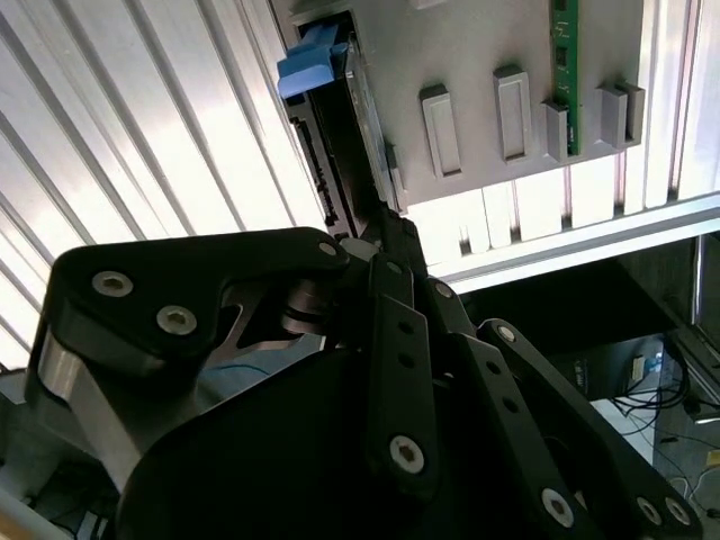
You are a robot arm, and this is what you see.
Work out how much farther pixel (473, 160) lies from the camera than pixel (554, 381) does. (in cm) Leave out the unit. 20.3
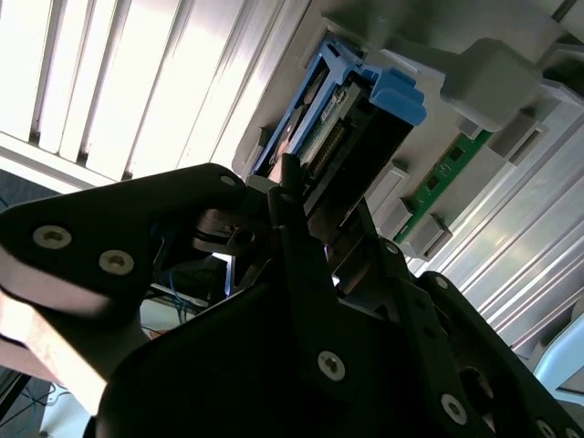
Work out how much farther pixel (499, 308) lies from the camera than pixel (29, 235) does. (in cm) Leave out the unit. 34.0
